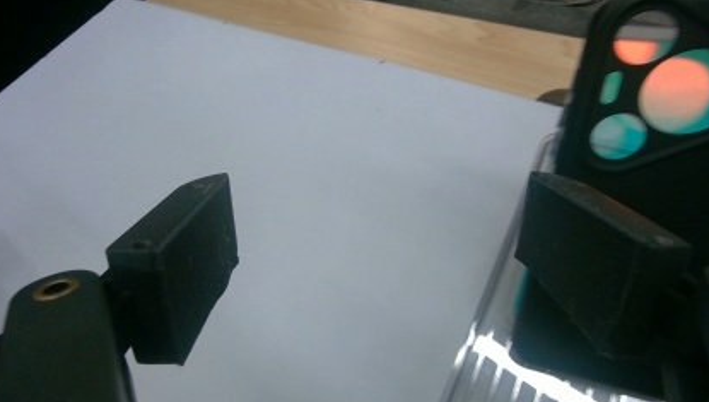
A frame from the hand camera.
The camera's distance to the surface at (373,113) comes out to 30cm.
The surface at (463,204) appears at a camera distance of 24cm.
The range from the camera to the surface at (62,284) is 7cm.
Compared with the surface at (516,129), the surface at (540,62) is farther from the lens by 6cm.
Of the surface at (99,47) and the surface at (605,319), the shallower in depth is the surface at (605,319).
